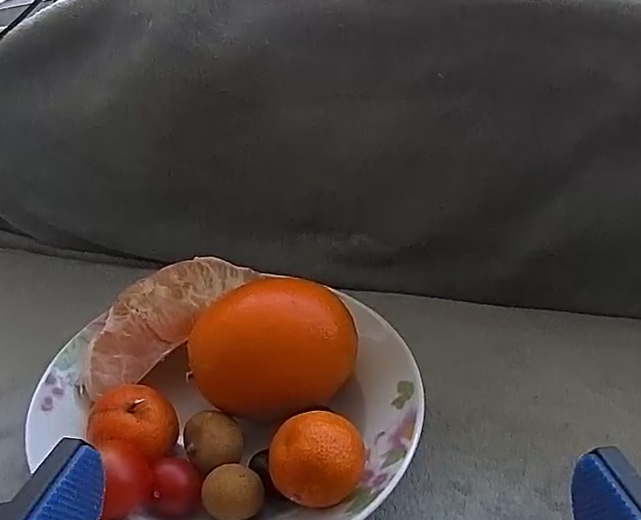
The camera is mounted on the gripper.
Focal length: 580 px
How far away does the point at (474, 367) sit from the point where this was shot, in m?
About 0.293 meters
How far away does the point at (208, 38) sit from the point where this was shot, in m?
About 0.283 meters
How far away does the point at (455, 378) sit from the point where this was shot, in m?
About 0.288 meters
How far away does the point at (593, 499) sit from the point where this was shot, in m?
About 0.095 meters
